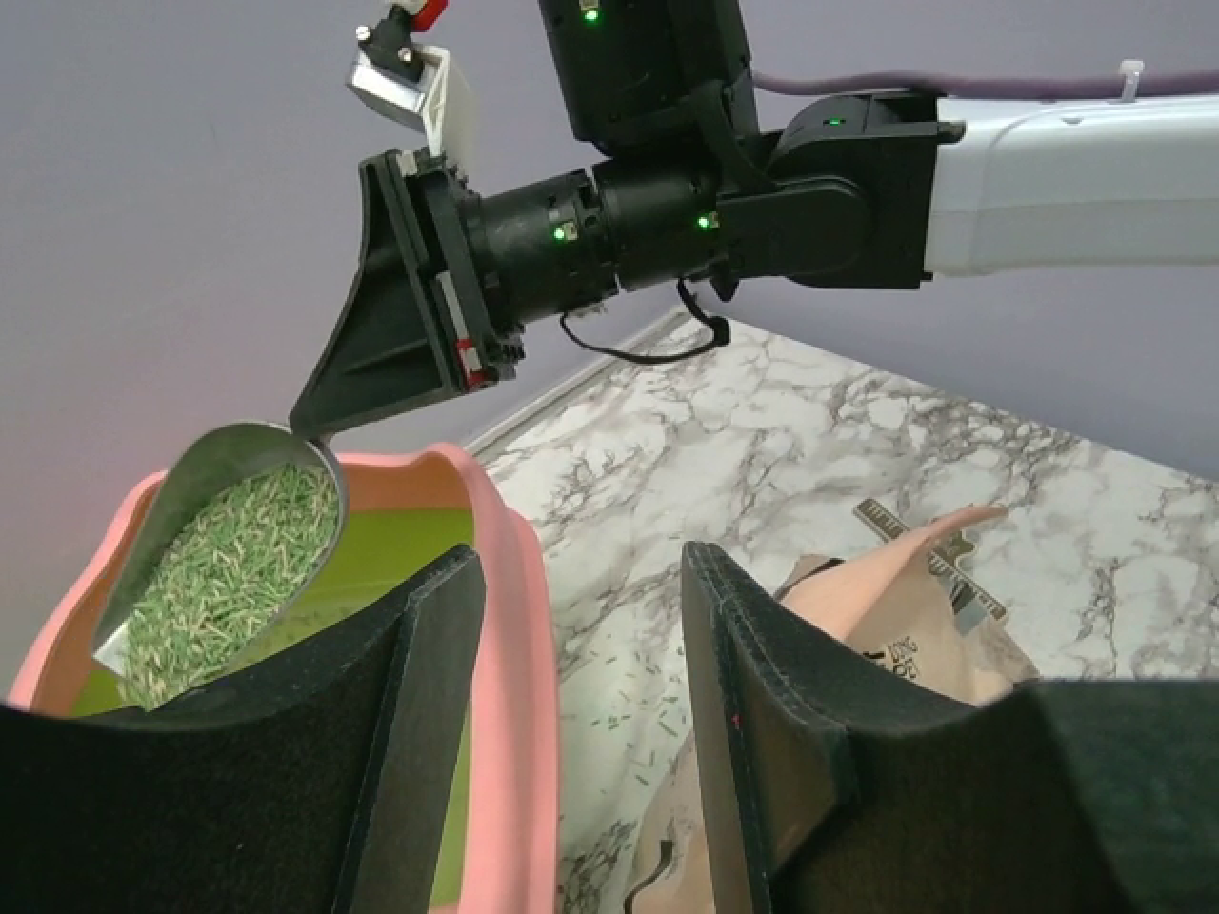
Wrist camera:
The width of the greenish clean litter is 0.059 metres.
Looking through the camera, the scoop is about 0.338 metres away.
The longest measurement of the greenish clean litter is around 0.138 metres.
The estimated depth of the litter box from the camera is 0.529 metres.
